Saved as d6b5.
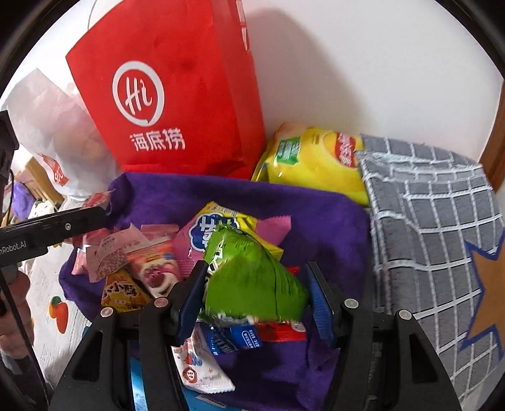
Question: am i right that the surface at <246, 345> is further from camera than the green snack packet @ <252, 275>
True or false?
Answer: true

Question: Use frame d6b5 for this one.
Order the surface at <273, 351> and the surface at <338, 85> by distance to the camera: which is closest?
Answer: the surface at <273, 351>

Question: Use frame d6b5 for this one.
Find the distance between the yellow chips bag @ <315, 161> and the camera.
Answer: 212 mm

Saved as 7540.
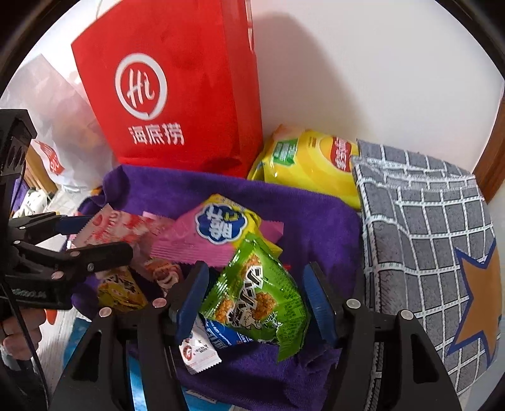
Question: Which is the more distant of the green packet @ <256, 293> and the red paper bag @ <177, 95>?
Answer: the red paper bag

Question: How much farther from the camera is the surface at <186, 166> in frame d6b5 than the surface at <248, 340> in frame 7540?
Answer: 98 mm

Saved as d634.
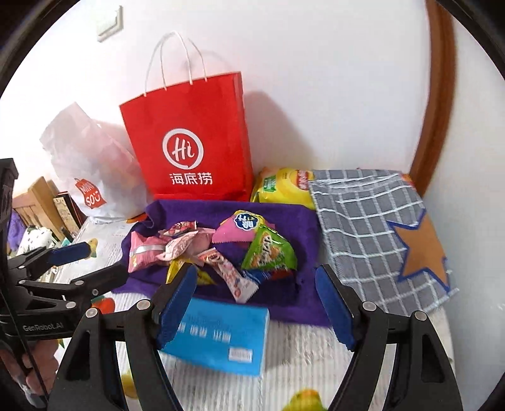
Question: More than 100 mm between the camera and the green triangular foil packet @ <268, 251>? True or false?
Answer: true

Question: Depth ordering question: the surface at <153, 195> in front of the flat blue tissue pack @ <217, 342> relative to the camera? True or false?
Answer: false

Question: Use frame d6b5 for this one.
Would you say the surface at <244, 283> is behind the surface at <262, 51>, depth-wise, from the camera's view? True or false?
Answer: false

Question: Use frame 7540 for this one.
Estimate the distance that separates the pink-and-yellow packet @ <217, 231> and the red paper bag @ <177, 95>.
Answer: 138 mm

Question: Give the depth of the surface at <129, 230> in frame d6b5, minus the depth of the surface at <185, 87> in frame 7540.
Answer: 35 mm

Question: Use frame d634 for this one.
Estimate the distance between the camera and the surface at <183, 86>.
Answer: 238 mm

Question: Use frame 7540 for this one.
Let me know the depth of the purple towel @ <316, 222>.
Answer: 193 mm

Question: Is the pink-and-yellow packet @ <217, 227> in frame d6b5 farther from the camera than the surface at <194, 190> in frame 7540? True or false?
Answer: false

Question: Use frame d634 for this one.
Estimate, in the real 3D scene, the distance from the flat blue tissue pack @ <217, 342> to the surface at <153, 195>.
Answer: 356 mm

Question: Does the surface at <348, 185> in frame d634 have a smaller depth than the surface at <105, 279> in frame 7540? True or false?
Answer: false

